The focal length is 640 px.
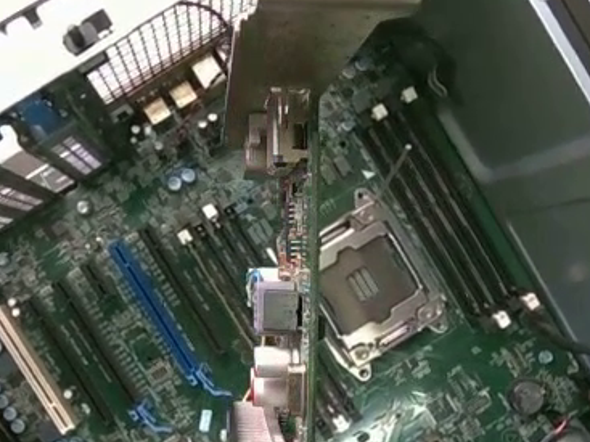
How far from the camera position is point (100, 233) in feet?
1.233

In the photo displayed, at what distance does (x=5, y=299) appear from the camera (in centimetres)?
36.5

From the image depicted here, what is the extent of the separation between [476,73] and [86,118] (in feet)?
0.654

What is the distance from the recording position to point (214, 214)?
1.205ft

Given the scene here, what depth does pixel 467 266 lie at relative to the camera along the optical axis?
0.400 metres

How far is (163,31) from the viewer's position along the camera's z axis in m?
0.302

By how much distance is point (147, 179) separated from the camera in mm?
382

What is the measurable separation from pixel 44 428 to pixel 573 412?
12.94 inches

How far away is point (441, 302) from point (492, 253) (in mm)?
44

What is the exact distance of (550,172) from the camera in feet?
1.076

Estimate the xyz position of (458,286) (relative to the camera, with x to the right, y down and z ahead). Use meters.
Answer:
(0.100, 0.041, 0.399)

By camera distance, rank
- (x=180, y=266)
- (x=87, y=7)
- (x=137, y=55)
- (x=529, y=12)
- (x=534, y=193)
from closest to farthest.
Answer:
(x=87, y=7) < (x=529, y=12) < (x=137, y=55) < (x=534, y=193) < (x=180, y=266)

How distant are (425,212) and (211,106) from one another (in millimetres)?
144

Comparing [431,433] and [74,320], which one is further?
[431,433]

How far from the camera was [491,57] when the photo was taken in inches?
12.49

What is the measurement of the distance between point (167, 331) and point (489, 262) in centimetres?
20.1

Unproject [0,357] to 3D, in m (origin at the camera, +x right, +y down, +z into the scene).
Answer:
(-0.176, 0.081, 0.356)

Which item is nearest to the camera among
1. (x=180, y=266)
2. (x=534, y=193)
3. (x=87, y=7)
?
(x=87, y=7)

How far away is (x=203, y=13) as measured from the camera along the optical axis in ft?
1.033

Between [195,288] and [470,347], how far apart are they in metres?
0.174

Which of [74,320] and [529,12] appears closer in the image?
[529,12]

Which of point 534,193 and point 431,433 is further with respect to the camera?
point 431,433

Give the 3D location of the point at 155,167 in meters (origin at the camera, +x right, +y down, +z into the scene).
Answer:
(-0.085, -0.032, 0.383)
